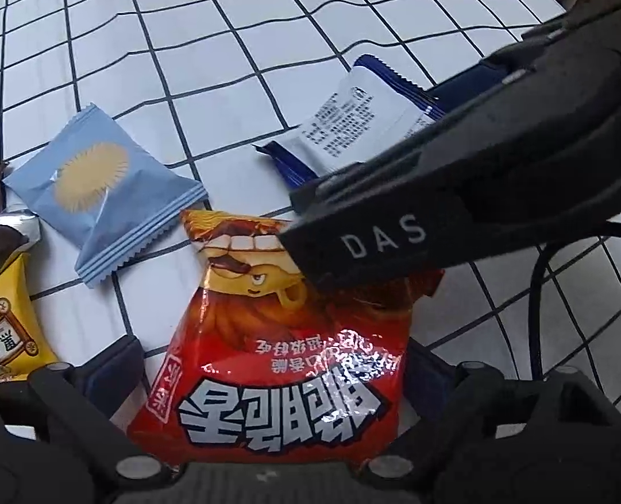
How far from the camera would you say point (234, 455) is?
12.2 cm or so.
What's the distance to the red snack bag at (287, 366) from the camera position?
Approximately 12.8 cm.
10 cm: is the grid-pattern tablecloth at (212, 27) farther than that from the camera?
Yep.
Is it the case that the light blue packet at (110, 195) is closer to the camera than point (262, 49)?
Yep.
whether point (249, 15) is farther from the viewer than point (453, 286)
Yep.
